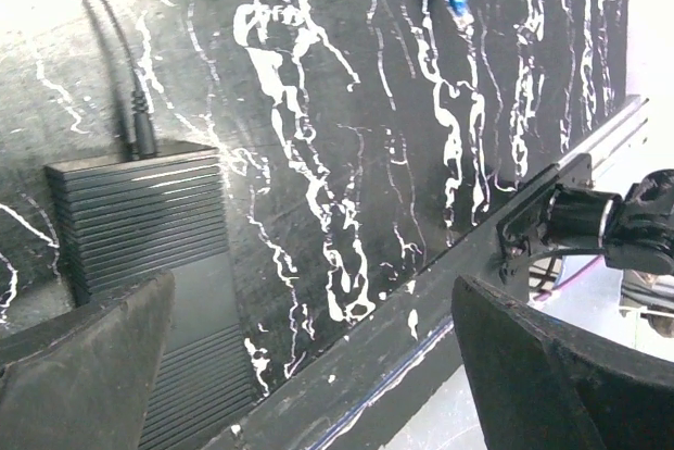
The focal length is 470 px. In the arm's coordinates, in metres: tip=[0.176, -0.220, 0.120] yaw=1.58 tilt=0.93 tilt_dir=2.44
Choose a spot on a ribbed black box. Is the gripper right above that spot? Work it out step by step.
Ribbed black box: at (139, 209)
Spot straight below the gripper: (190, 233)
Gap right in the image ~ -0.022 m
Gap up in the image ~ 0.013 m
Image right, in the arm's axes = (cos(yaw), sin(yaw)) = (cos(1.58), sin(1.58)) = (-0.009, 1.000)
Image up, in the arm's axes = (-sin(yaw), cos(yaw)) = (-1.000, -0.009)
Move = gap right * image right + gap up * image up = -0.022 * (-0.009, 1.000) + 0.013 * (-1.000, -0.009) = (-0.013, -0.022) m
New position = tip + move = (0.176, -0.220) + (-0.013, -0.022) = (0.163, -0.242) m
Length of the move = sqrt((-0.013)**2 + (-0.022)**2) = 0.026 m
Lined up (within 0.02 m)? 0.026 >= 0.02, so no
